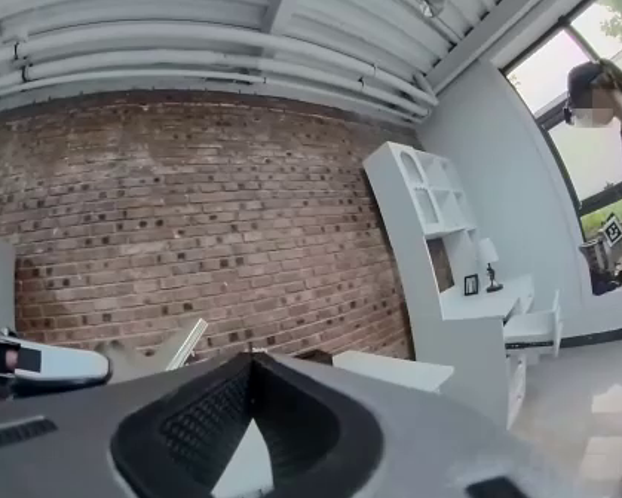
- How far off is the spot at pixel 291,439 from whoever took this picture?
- 7.7 centimeters.
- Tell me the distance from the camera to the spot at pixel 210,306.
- 92.4 centimeters.
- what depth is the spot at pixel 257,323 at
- 102.3 centimeters.
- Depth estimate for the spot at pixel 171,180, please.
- 96.7 centimeters.
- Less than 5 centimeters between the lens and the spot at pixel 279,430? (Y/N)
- N.
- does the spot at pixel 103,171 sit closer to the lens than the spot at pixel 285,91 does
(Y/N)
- Y.
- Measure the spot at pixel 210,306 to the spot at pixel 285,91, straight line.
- 165.3 centimeters.
